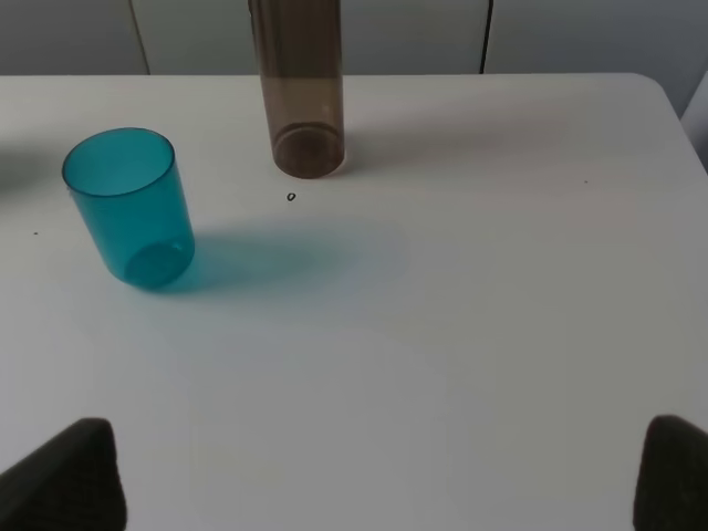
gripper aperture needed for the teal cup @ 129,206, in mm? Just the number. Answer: 64
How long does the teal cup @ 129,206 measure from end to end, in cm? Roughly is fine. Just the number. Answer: 11
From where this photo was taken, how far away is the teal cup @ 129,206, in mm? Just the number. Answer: 421
